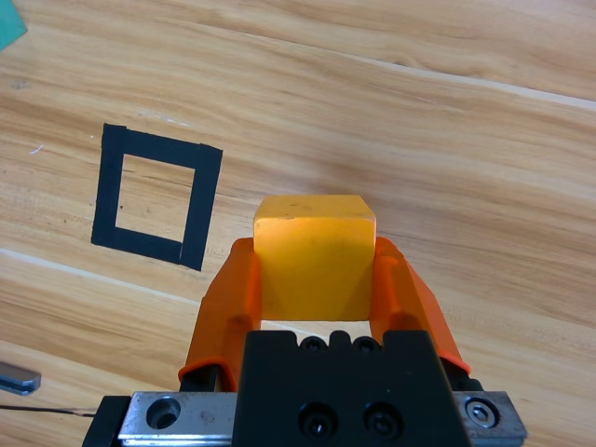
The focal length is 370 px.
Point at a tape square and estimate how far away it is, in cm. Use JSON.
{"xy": [155, 195], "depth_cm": 30.0}
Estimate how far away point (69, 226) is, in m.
0.315
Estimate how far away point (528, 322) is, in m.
0.280
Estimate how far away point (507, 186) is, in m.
0.264
